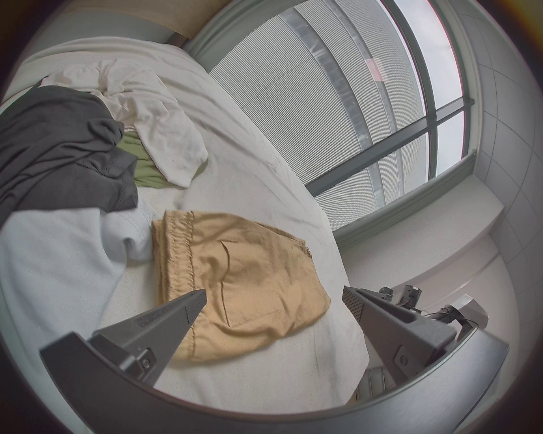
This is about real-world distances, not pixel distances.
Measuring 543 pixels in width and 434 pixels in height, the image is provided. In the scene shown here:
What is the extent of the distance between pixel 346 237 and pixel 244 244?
183.9 cm

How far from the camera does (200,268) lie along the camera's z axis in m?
0.15

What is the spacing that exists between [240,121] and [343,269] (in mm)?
1186

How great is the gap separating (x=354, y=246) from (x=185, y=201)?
217.7 cm

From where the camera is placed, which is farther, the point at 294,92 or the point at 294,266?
the point at 294,92

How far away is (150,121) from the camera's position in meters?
0.17

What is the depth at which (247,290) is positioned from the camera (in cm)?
20.7

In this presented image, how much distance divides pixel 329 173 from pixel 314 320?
136.1 cm

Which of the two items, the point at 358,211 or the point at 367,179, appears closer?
the point at 367,179

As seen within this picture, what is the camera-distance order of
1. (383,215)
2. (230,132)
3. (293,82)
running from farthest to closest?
(383,215) → (293,82) → (230,132)

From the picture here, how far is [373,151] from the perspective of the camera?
3.759ft

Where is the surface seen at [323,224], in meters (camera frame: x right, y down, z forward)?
(0.432, 0.057, 1.155)

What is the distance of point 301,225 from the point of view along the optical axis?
61.7 cm

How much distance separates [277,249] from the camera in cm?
34.3

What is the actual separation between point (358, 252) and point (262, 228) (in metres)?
2.00

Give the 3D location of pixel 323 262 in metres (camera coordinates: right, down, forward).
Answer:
(0.248, 0.212, 0.654)

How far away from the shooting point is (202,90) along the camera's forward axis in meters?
0.44

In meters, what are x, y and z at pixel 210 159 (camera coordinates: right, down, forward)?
(-0.139, -0.133, 0.311)

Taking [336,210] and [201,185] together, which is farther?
[336,210]

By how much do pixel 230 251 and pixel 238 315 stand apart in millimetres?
87

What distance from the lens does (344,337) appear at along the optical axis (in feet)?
1.48

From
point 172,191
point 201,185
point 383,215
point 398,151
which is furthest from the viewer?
point 383,215

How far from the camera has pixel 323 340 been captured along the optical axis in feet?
1.09
